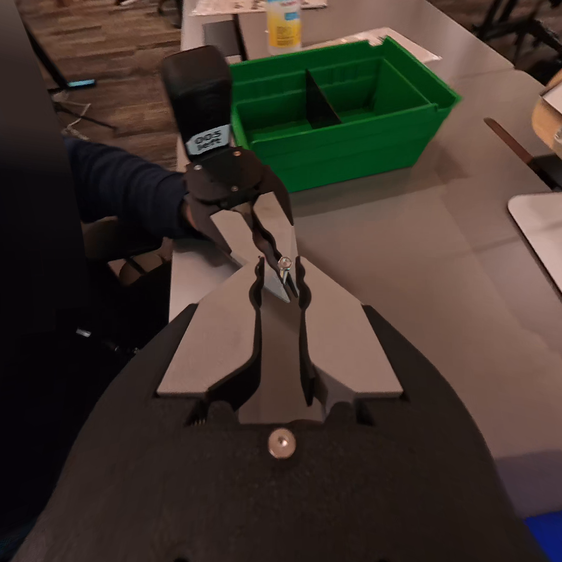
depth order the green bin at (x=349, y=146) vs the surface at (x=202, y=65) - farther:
the green bin at (x=349, y=146)
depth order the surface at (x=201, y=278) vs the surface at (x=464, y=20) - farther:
the surface at (x=464, y=20)
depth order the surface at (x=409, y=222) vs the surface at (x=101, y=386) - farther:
the surface at (x=409, y=222)
